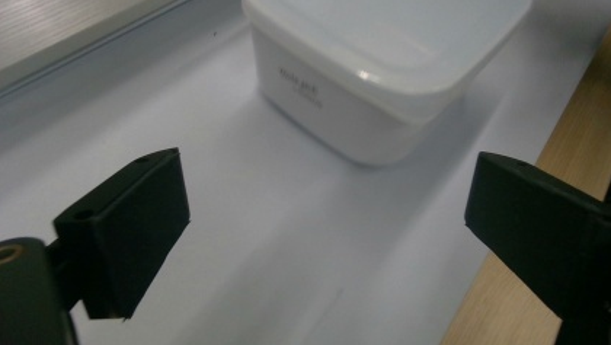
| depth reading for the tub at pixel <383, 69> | 11.8 centimeters |
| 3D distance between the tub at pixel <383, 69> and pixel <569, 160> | 14.9 centimeters |
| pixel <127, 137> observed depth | 17.5 centimeters |
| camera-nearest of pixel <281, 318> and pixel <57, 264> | Pixel <57, 264> |
